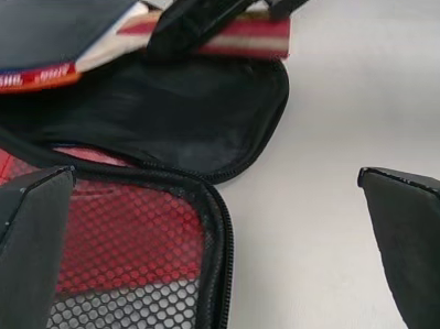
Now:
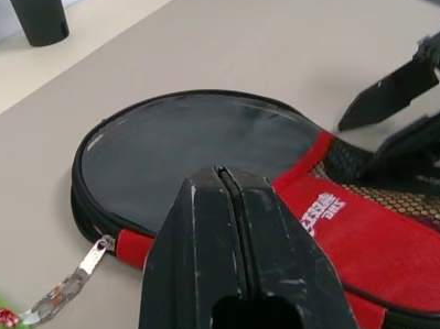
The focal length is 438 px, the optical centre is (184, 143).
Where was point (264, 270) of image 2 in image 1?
on the gripper
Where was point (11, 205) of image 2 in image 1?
out of view
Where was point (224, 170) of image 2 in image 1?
on the gripper
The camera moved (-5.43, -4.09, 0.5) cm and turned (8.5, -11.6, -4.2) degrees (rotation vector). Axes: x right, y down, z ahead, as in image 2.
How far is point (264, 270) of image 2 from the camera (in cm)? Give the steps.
Match in image 1: it moves with the camera, so can't triangulate
Depth by eye ≈ 6.4 cm
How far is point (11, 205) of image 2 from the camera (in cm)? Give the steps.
Match in image 1: out of view, so can't triangulate
Depth by eye ≈ 33.8 cm
